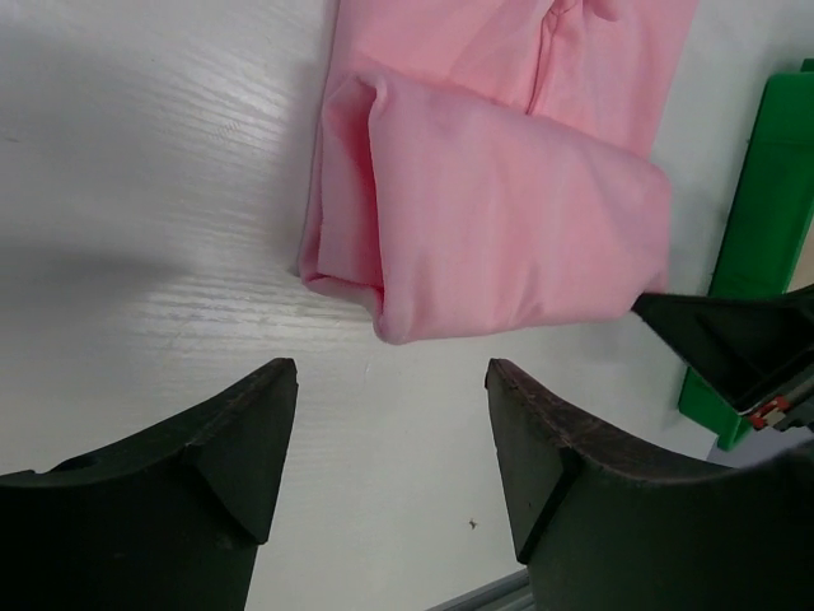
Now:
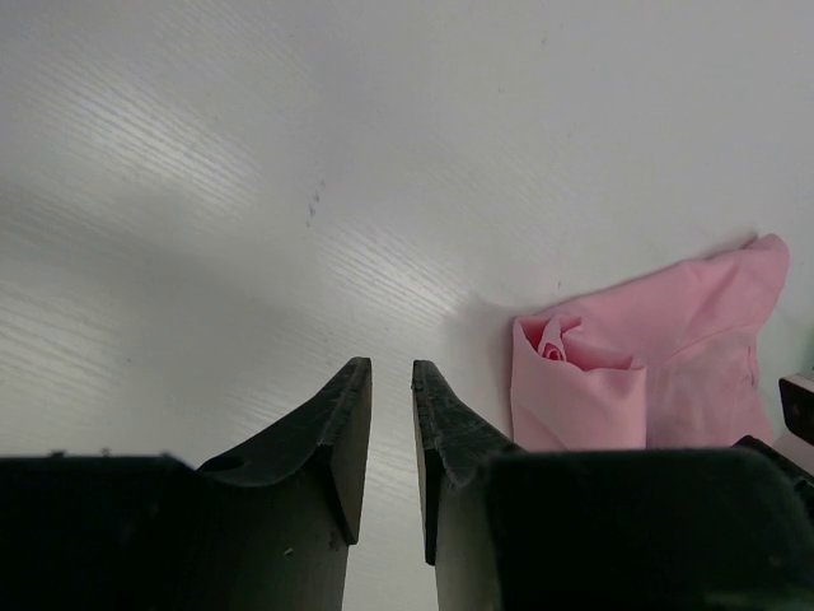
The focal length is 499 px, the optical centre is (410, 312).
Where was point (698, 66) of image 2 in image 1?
out of view
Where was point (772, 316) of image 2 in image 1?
[719, 38]
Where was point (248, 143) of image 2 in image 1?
out of view
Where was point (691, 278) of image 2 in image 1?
out of view
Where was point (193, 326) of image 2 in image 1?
out of view
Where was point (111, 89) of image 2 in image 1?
out of view
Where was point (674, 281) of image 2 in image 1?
out of view
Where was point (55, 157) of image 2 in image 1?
out of view
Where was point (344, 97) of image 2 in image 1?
out of view
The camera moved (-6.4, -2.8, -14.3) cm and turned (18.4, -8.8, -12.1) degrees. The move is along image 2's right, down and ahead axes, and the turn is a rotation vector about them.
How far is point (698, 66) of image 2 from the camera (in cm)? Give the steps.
Same point in image 1: out of view, so can't triangulate
Depth by eye ≈ 36.4 cm
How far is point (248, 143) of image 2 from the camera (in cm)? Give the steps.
Same point in image 1: out of view, so can't triangulate
Depth by eye ≈ 24.6 cm
